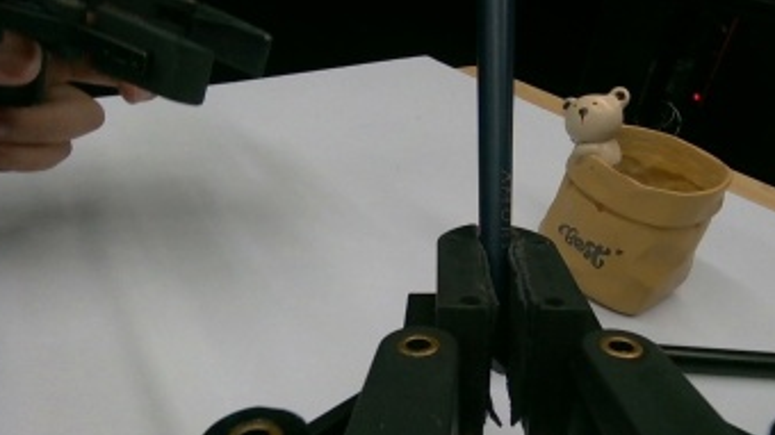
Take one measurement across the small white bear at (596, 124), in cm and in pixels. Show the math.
Real size ≈ 2.9 cm
Endpoints: (596, 94), (596, 156)
Apparent size = 156 - 94 = 62 px
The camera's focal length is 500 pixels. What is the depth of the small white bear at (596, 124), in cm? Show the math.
Distance = focal length × real size / apparent size = 500 × 2.9 / 62 = 23.4 cm
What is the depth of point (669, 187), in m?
0.277
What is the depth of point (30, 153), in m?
0.236
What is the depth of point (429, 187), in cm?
36.2
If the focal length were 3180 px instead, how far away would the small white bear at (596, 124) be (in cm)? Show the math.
Distance = focal length × real size / apparent size = 3180 × 2.9 / 62 = 148.7 cm
